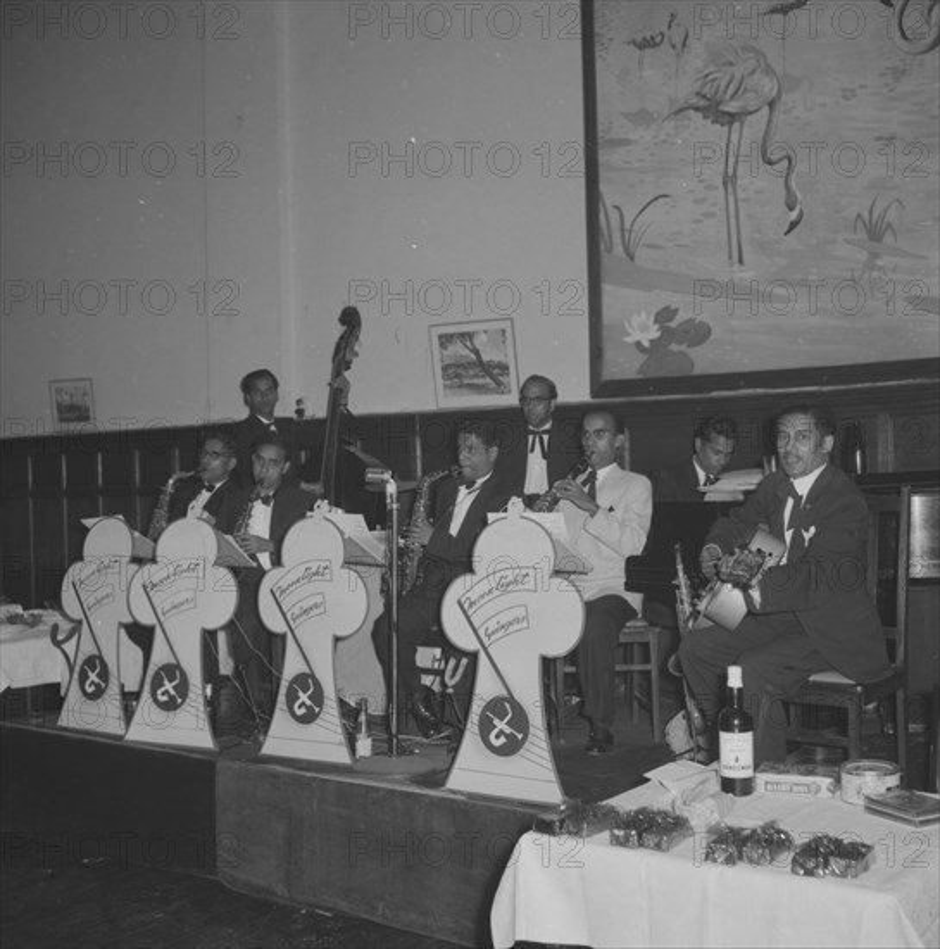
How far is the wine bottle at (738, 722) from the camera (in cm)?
261.3
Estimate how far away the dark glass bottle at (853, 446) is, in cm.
582.4
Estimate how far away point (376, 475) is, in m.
4.188
